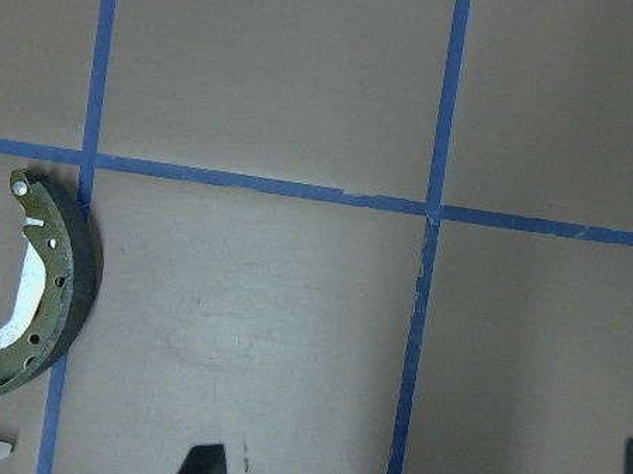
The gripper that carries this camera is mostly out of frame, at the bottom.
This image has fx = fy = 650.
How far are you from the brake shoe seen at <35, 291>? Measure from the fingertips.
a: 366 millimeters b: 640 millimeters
a
